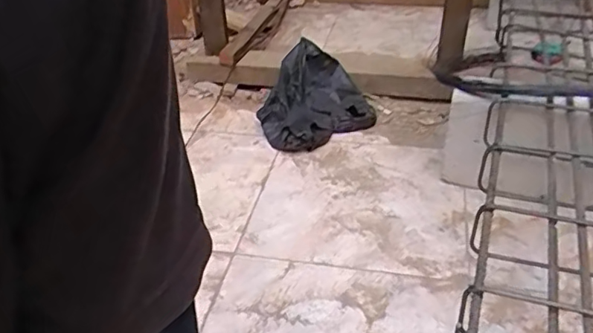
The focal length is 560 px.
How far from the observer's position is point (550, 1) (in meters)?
1.686

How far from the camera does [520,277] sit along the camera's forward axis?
0.965m

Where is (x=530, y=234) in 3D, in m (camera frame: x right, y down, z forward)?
(0.408, 0.119, 0.986)

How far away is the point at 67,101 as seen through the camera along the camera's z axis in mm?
185

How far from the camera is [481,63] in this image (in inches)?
50.33

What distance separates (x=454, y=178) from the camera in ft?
3.788

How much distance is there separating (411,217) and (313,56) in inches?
22.42

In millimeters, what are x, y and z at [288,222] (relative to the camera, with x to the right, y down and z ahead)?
(-16, 108, 1068)

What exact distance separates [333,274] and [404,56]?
2.980 feet

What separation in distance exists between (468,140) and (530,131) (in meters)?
0.143

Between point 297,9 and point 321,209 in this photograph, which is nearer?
point 321,209

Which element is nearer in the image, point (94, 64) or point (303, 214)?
point (94, 64)

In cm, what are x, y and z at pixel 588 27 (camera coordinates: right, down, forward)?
(73.2, -34.8, 142.7)

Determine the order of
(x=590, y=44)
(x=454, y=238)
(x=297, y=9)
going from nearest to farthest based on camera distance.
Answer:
(x=454, y=238), (x=590, y=44), (x=297, y=9)

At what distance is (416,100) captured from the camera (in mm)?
1482

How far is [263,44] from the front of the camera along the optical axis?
1.856m

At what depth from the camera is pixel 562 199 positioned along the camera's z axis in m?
0.912

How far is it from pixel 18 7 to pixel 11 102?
0.097 ft

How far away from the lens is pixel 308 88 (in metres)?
1.402

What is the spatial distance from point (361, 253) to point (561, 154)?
1.185ft

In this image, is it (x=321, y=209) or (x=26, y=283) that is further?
(x=321, y=209)

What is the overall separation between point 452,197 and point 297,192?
30.7 cm

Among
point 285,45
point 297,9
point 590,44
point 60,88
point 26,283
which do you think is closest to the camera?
point 60,88
